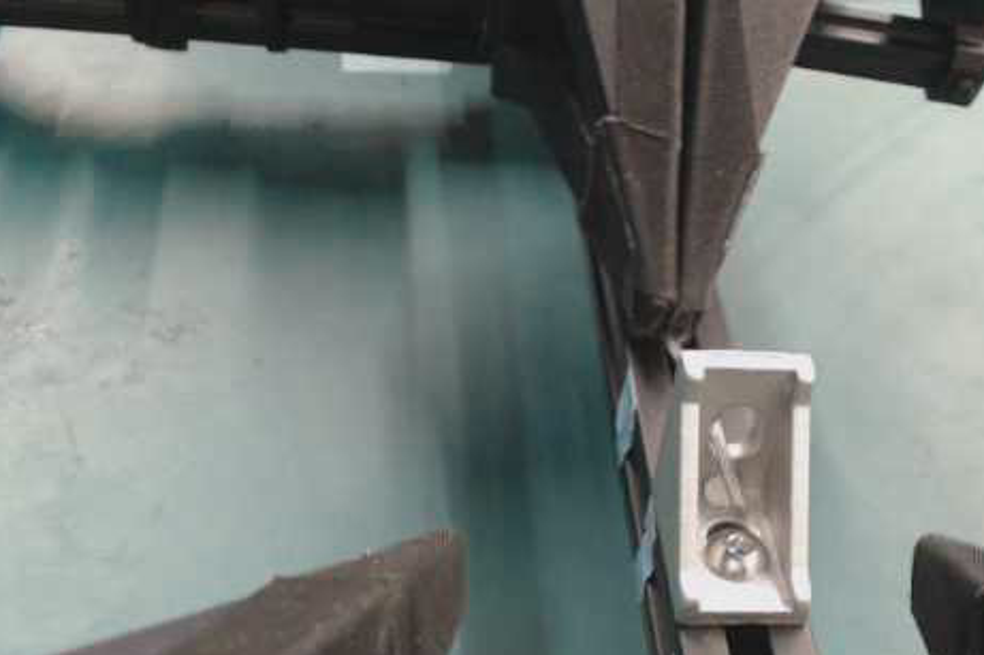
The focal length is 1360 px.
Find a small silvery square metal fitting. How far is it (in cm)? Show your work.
Location: (739, 432)
Edges: (731, 624), (736, 351)
Size in pixels = √((736 - 731)² + (624 - 351)²) = 273 px
True size ≈ 3.8 cm
Distance from the camera = focal length × true size / size in pixels = 1360 × 3.8 / 273 = 18.9 cm
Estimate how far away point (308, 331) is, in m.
0.277
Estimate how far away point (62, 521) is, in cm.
23.3
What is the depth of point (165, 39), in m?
0.314
